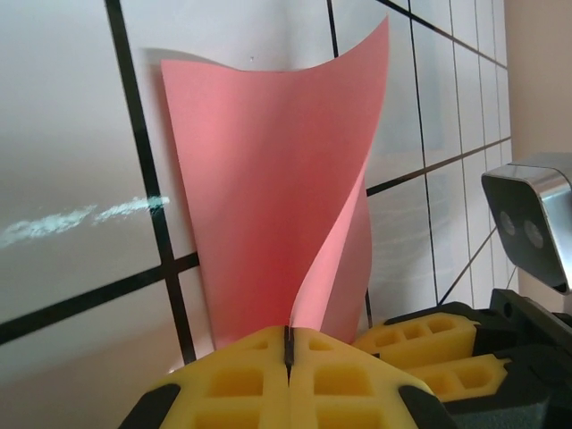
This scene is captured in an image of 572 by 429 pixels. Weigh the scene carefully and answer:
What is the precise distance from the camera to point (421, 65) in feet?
0.78

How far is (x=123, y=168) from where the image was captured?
0.08 metres

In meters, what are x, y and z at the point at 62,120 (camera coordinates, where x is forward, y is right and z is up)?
(0.074, -0.047, 0.020)

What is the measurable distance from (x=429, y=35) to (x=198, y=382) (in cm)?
27.5

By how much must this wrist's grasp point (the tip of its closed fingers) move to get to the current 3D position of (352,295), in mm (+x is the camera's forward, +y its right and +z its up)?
(65, 29, -1)

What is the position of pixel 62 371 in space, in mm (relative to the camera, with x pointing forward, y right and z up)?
(73, -46, -32)

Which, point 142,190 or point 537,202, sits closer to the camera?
point 142,190

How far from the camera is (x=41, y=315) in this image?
7.1cm

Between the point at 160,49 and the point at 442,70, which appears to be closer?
the point at 160,49

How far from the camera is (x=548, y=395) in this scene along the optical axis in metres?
0.10

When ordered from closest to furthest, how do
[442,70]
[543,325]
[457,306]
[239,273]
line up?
[239,273]
[543,325]
[457,306]
[442,70]

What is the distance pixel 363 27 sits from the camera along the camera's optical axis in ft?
0.58

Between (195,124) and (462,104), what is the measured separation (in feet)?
0.99

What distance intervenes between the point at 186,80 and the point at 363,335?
0.13 metres

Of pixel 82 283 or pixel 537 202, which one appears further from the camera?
pixel 537 202

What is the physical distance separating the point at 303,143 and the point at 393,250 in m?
0.11

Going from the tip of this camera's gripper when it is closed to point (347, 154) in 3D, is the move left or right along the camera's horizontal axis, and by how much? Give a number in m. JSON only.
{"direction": "right", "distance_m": 0.020}

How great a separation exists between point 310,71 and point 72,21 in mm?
76

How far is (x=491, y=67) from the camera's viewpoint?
42.3cm

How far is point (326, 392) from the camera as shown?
0.07m

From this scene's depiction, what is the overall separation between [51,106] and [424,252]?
0.732ft

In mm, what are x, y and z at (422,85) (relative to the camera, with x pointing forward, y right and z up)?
(238, 94, 89)

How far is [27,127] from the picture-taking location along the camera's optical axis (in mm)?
69

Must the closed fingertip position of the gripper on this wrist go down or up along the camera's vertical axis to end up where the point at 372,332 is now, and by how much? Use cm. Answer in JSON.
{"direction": "down", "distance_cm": 1.9}

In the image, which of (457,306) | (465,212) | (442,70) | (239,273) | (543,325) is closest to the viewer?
(239,273)

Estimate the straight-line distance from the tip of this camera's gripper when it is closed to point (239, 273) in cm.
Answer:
2.6

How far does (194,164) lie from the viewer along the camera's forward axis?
97 mm
